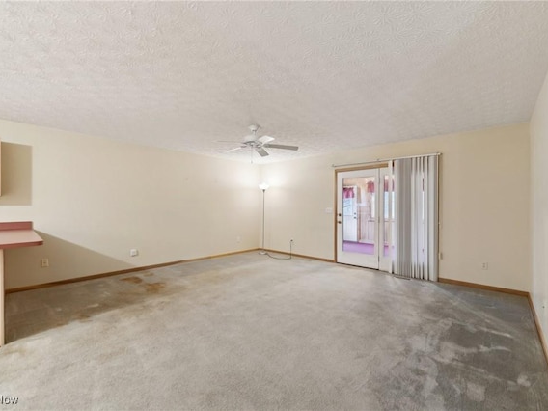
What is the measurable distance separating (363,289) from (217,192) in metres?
4.03

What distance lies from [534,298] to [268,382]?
3448 millimetres

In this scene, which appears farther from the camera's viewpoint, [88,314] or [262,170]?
[262,170]

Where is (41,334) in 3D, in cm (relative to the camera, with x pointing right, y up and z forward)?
(-231, -128, 260)

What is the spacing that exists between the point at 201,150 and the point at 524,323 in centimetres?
562

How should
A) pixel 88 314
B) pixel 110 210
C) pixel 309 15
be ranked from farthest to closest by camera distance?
pixel 110 210 → pixel 88 314 → pixel 309 15

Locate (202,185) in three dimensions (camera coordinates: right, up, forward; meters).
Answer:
(-1.68, 0.46, 6.14)

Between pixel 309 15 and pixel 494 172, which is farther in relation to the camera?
pixel 494 172

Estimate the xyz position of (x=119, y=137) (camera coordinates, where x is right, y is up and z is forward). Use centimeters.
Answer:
(-272, 120, 461)

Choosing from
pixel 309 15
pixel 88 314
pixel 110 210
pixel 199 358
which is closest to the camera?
pixel 309 15

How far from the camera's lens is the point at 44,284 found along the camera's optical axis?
406cm

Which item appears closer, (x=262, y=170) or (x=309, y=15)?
(x=309, y=15)

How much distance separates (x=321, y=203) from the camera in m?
6.16

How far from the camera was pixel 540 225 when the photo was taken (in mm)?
2722

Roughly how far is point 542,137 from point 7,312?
6222 millimetres

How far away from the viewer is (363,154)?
543 cm

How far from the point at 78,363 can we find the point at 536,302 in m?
4.60

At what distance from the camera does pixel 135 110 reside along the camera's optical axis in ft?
11.0

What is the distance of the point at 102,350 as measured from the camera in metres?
2.31

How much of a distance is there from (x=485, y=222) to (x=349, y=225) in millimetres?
2335

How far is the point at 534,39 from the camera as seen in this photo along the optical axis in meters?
1.91

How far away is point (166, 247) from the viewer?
5.53 metres

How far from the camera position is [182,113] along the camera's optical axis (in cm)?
345
